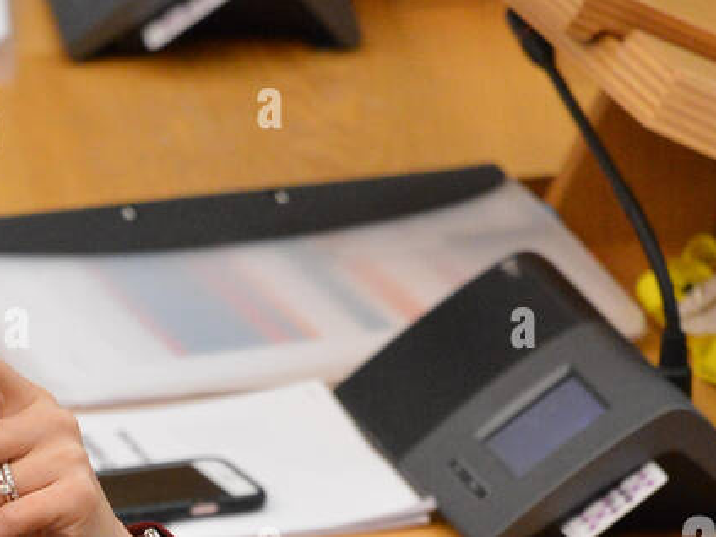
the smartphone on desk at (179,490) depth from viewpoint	249.2 cm.
